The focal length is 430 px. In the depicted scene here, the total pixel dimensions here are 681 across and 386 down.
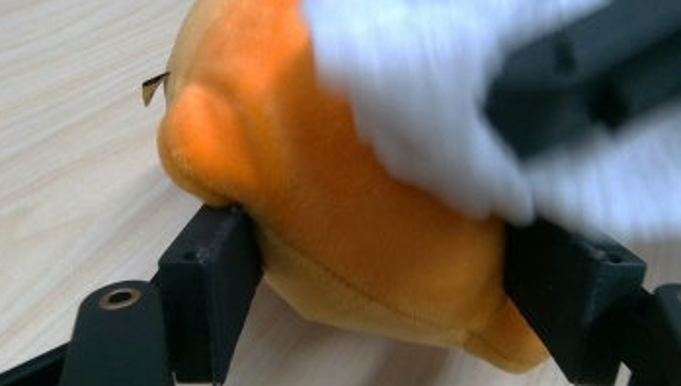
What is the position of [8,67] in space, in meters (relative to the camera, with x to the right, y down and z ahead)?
(-0.179, -0.068, 0.226)

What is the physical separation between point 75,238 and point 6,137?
72 millimetres

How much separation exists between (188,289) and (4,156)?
17.8cm

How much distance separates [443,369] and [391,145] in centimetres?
10.6

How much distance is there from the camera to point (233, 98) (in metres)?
0.078

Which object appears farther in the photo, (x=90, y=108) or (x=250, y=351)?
(x=90, y=108)

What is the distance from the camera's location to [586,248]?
0.068m

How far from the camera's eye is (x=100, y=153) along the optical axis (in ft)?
0.647

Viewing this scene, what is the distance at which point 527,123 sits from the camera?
67 millimetres

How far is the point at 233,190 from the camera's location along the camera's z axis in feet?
0.266

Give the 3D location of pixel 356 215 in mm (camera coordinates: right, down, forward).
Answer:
(3, 5, 93)

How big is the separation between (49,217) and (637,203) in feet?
0.647

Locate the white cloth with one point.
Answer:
(434, 77)

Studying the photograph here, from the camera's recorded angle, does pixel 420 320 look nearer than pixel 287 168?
No

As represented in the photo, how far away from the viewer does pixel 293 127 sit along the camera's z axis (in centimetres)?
7.7

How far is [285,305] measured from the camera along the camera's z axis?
0.161m

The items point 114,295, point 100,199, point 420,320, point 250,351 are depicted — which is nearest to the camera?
point 114,295

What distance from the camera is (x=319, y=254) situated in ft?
0.306
